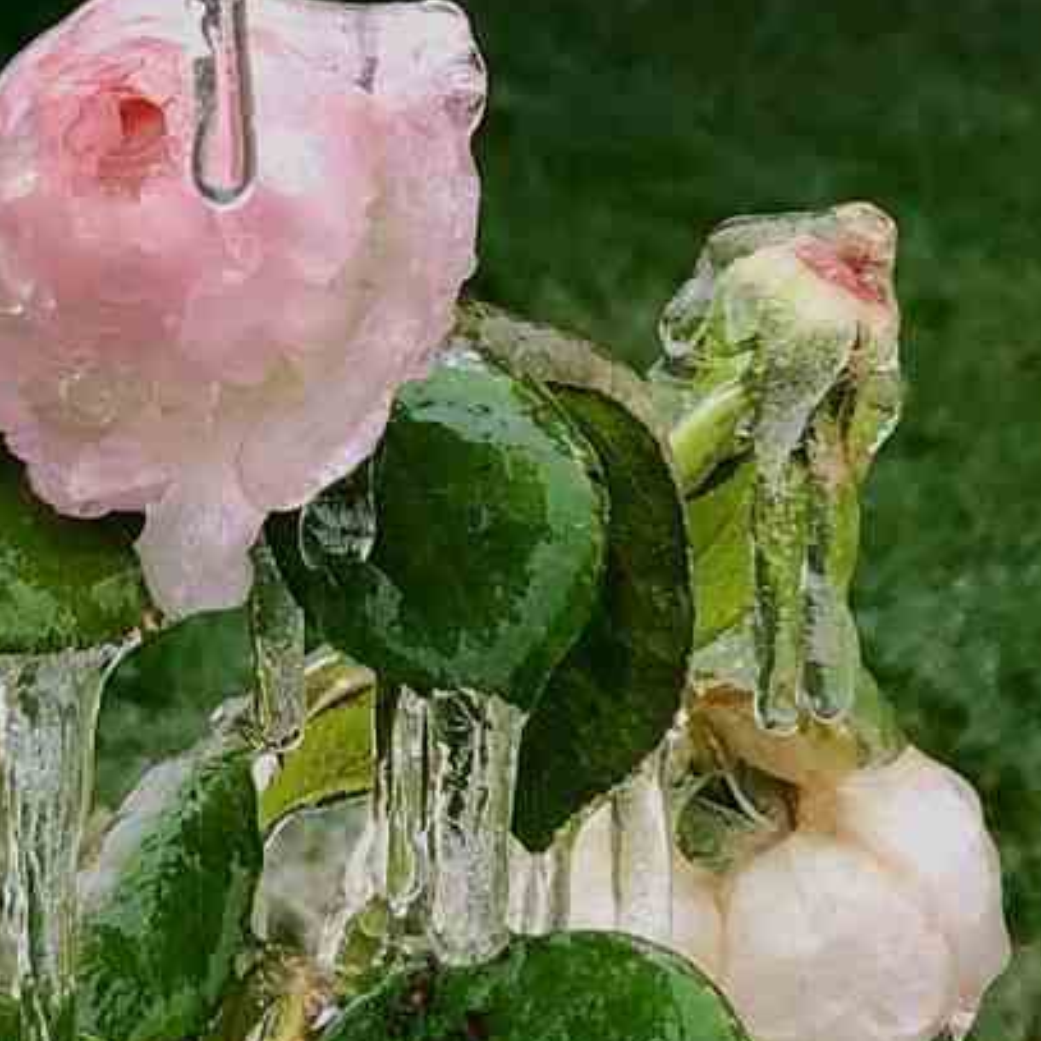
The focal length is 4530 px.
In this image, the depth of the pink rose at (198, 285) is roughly 420 millimetres.
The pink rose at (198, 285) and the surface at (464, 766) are 78 millimetres apart.
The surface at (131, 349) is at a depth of 418 millimetres.
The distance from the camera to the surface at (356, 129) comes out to 427 millimetres.
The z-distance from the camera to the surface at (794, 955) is 532 millimetres.
